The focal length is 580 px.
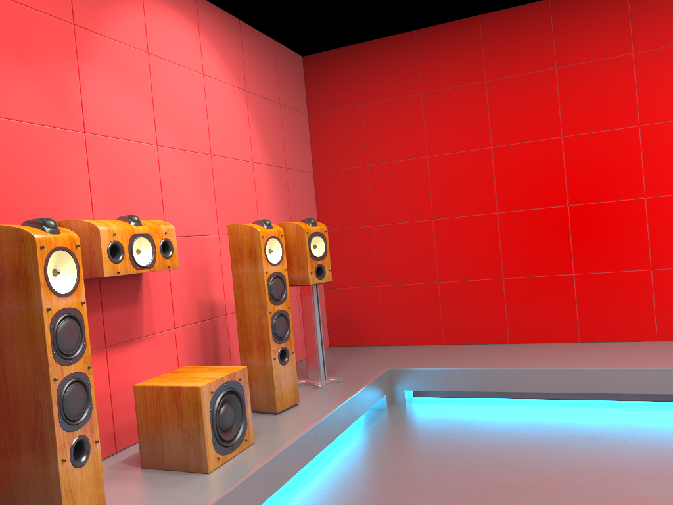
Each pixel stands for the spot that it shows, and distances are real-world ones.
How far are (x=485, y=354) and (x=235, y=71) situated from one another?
263 centimetres

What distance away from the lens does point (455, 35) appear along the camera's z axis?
4477 millimetres

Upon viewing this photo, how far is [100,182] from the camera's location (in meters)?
2.77

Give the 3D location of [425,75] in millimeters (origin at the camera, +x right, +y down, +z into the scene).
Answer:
(700, -1388, 4584)

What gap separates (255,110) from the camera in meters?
4.17

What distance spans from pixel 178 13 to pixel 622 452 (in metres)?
3.36

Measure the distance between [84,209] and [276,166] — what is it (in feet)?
6.31

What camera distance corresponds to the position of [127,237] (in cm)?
258

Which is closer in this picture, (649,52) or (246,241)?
(246,241)

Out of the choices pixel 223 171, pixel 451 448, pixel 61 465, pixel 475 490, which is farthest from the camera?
pixel 223 171

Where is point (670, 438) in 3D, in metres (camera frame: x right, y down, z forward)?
(1.68, 0.94, 2.93)

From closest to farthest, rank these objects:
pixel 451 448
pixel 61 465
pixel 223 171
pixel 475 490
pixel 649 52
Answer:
pixel 61 465, pixel 475 490, pixel 451 448, pixel 223 171, pixel 649 52

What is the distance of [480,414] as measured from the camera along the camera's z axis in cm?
360

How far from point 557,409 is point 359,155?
246cm

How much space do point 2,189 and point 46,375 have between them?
92cm

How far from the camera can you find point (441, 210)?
4.59 meters

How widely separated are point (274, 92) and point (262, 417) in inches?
98.8

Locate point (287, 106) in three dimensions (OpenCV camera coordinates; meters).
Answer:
(-0.39, -1.16, 4.65)

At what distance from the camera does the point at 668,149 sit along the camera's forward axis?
397 centimetres

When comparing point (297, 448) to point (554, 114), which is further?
point (554, 114)

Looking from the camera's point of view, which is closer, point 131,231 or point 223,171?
point 131,231

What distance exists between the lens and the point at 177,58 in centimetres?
339

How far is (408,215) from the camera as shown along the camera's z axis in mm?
4693
